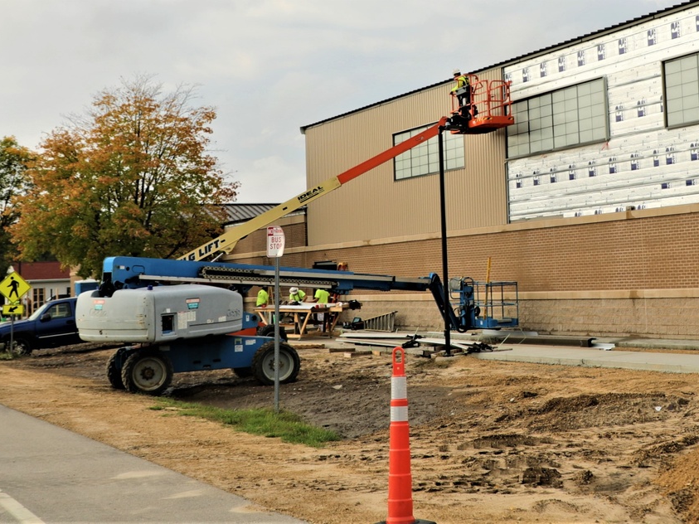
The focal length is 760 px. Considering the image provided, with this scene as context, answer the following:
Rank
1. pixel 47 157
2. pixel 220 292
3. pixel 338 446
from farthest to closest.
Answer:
pixel 47 157
pixel 220 292
pixel 338 446

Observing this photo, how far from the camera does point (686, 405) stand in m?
11.1

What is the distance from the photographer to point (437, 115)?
93.9 feet

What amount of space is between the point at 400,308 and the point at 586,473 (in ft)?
70.9

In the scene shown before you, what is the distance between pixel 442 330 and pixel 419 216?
4.98m

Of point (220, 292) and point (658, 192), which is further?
point (658, 192)

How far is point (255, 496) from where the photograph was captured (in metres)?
7.04

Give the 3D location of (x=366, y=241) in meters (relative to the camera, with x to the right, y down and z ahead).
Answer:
(0.68, -0.83, 31.18)

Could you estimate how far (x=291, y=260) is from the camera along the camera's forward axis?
119 ft

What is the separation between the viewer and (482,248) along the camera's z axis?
26.4m

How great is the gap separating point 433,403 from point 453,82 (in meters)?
16.5

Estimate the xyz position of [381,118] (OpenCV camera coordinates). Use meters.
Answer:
(1.33, -5.91, 31.16)

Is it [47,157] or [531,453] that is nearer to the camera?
[531,453]

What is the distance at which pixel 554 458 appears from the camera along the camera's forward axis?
8478 mm

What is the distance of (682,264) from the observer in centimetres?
2038

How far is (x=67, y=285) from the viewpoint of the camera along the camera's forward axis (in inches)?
2937

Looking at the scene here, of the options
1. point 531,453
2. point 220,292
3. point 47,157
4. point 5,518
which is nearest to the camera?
point 5,518

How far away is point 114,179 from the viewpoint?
1232 inches

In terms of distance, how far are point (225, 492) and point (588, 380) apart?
9.25m

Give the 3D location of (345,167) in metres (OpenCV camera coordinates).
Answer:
(-0.18, -4.10, 33.11)

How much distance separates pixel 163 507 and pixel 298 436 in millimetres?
4220

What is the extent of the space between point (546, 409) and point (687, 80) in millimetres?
13387

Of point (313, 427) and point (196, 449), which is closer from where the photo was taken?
point (196, 449)
